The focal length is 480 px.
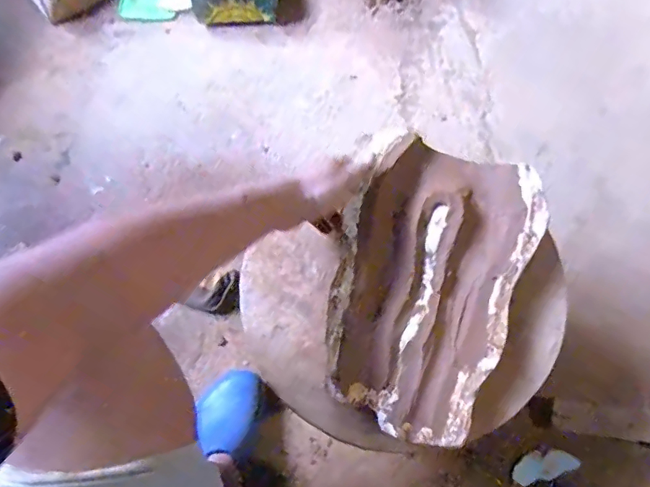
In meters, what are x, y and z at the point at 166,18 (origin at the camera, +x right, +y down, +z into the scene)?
(-0.365, -0.516, 1.220)

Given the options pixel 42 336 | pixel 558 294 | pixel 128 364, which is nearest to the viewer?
pixel 42 336

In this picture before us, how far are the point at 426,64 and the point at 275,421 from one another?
813 millimetres

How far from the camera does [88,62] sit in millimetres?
1189

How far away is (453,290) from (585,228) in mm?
513

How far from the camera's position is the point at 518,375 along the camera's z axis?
0.545m

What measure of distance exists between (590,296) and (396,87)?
1.935 ft

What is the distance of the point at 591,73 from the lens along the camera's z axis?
1004 millimetres

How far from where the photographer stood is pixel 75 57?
1.203m

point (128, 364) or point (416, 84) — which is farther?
point (416, 84)

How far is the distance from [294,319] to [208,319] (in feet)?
1.161

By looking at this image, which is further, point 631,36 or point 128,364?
point 631,36

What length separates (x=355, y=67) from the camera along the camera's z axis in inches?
43.47

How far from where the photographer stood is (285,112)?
1.068m

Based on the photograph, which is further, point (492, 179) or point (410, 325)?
point (492, 179)

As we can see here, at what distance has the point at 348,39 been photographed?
113.9 centimetres

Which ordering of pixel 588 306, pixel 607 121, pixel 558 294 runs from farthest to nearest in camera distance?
1. pixel 607 121
2. pixel 588 306
3. pixel 558 294

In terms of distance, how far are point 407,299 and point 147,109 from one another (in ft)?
2.691

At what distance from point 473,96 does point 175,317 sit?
0.754 m

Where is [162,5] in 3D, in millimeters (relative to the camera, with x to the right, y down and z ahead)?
(-371, -542, 1212)

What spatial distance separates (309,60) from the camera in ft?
3.675

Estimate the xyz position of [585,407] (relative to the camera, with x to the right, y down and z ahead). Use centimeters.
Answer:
(45.8, 28.9, 78.0)

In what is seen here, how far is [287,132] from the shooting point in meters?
1.051
